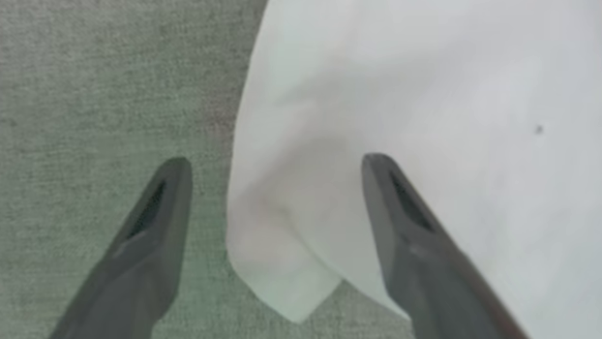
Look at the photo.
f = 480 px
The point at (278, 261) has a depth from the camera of 129 mm.
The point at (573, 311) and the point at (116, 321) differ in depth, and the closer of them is the point at (116, 321).
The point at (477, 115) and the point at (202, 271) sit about 83 mm from each other.
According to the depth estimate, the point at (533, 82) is 116 mm from the camera.
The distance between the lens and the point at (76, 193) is 128 mm.
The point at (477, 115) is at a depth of 117 mm.
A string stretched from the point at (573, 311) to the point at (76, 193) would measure 134 mm.
